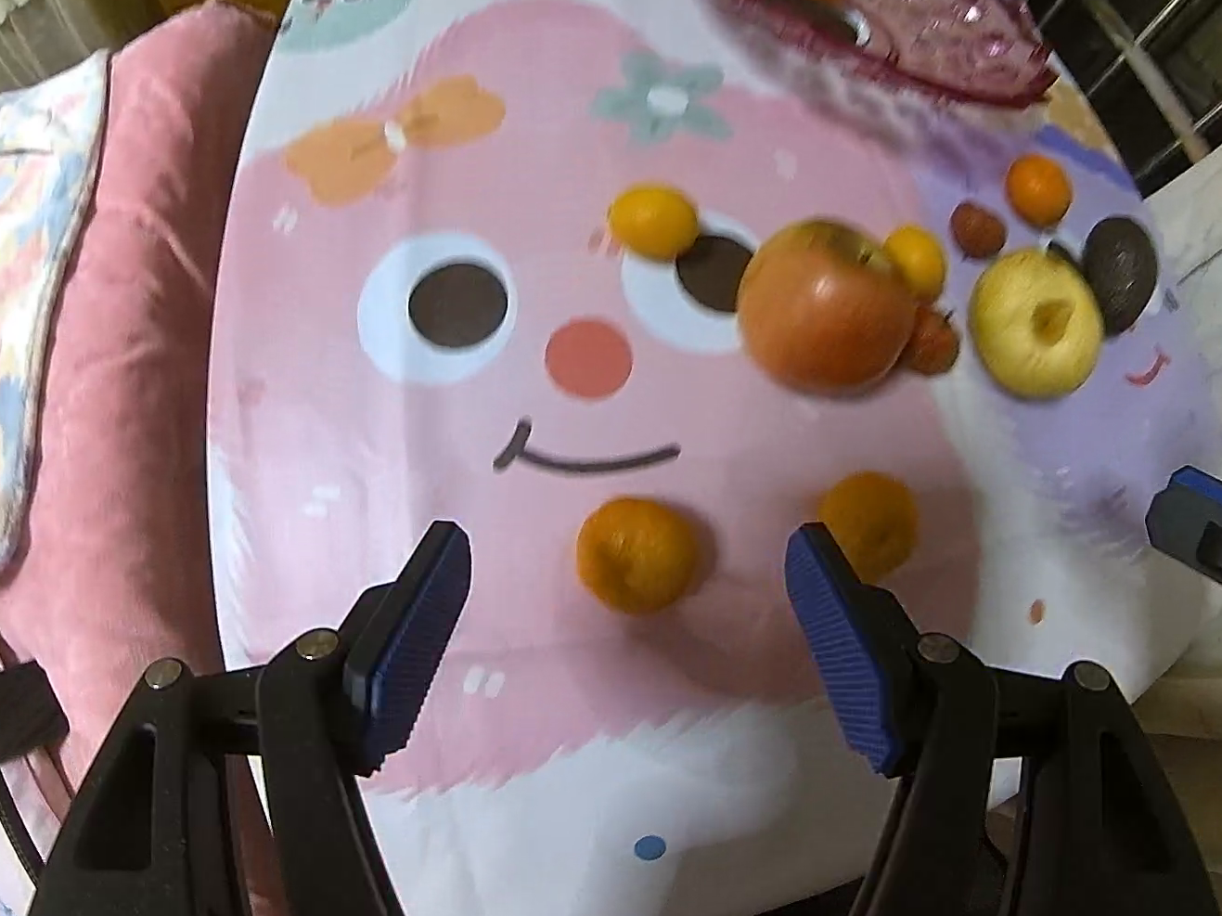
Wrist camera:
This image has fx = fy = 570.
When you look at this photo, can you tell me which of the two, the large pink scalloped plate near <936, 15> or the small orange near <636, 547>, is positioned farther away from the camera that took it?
large pink scalloped plate
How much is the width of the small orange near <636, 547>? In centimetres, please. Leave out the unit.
4.0
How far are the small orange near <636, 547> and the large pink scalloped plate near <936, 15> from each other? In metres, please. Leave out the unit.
0.410
